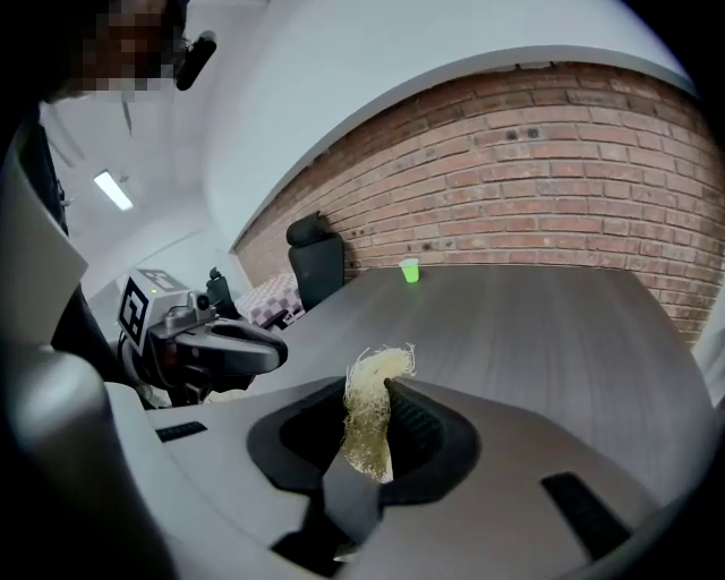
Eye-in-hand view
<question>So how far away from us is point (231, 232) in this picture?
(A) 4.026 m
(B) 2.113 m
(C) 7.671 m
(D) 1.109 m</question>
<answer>(B)</answer>
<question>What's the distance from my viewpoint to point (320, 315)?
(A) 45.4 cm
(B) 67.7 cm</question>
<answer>(B)</answer>
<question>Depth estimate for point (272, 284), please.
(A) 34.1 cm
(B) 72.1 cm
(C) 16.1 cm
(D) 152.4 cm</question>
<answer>(D)</answer>
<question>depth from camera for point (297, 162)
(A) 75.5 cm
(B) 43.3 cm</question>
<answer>(A)</answer>
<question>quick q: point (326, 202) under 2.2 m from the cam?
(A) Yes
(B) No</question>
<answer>(A)</answer>
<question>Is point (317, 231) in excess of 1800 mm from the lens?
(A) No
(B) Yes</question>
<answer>(A)</answer>
